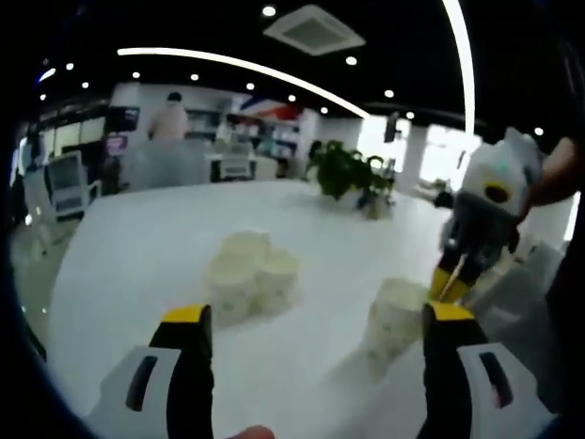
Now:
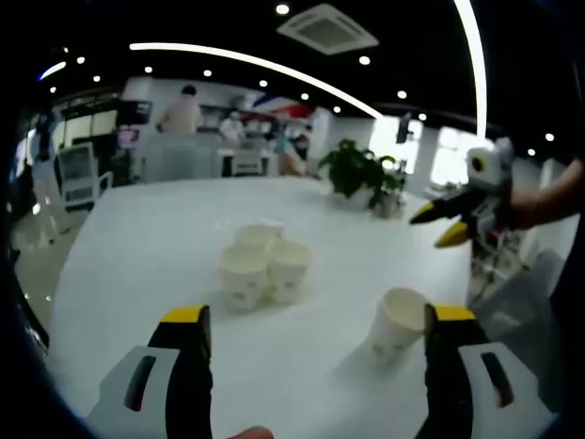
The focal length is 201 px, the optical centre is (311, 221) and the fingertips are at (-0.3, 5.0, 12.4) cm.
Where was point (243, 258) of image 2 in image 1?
[230, 268]
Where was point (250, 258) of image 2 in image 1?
[237, 268]
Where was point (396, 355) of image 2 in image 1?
[393, 358]
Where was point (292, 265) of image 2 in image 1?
[279, 274]
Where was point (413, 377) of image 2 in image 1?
[411, 378]
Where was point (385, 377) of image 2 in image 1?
[382, 380]
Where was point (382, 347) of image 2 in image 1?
[377, 351]
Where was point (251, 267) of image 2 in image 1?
[238, 277]
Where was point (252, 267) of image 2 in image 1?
[239, 277]
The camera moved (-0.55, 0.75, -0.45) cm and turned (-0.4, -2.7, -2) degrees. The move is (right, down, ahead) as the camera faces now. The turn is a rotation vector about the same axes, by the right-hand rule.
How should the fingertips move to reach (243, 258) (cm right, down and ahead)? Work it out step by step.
Match in image 1: (230, 268)
Lens distortion: small
With the camera's turn undone = (230, 268) rotated by (0.4, 2.7, 2) degrees = (239, 263)
Disparity in y = 263 − 258 = 5 px, too small to triangulate
Depth ≈ 25.8 cm
Right of the camera ≈ -9.3 cm
Down from the camera ≈ 5.0 cm
Offset = (right, down, depth) − fingertips = (-9.3, 5.0, 25.8) − (-0.3, 5.0, 12.4) = (-9.0, 0.0, 13.4) cm
Between the fingers? no
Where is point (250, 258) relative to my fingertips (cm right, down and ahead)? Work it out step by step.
Match in image 1: (237, 268)
Lens distortion: small
With the camera's turn undone = (237, 268) rotated by (0.4, 2.7, 2) degrees = (246, 263)
Disparity in y = 263 − 258 = 5 px, too small to triangulate
Depth ≈ 26.2 cm
Right of the camera ≈ -8.4 cm
Down from the camera ≈ 4.9 cm
Offset = (right, down, depth) − fingertips = (-8.4, 4.9, 26.2) − (-0.3, 5.0, 12.4) = (-8.1, -0.1, 13.8) cm
Between the fingers? no
